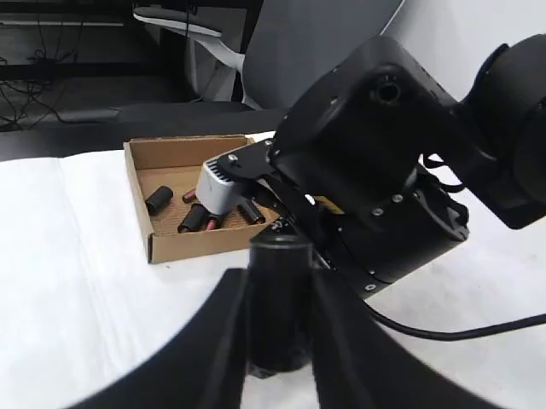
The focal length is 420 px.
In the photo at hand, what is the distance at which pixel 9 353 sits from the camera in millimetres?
308

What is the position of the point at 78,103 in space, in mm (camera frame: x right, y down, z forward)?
(-860, -364, 1867)

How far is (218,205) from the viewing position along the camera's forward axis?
0.248 m

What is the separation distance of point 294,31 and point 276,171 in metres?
0.971

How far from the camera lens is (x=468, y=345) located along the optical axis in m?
0.399

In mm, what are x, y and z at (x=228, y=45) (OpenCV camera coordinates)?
(-147, -457, 1369)

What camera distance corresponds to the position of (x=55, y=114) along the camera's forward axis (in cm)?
177.1

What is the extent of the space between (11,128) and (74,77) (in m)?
0.476

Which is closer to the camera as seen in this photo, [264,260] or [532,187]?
[264,260]

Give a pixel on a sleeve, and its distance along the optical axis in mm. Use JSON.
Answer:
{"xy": [278, 299], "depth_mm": 108}

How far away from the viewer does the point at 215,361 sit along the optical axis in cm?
7.2

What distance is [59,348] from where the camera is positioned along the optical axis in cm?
31.7

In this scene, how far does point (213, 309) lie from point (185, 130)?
0.525 m

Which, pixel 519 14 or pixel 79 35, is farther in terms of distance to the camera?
pixel 79 35

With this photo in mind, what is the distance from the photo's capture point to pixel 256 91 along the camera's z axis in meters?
1.272

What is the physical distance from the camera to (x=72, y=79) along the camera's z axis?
2012mm

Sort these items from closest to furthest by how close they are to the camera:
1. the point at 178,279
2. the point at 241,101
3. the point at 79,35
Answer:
the point at 178,279 < the point at 241,101 < the point at 79,35

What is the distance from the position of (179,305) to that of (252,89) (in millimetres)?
1008

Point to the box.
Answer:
(149, 212)
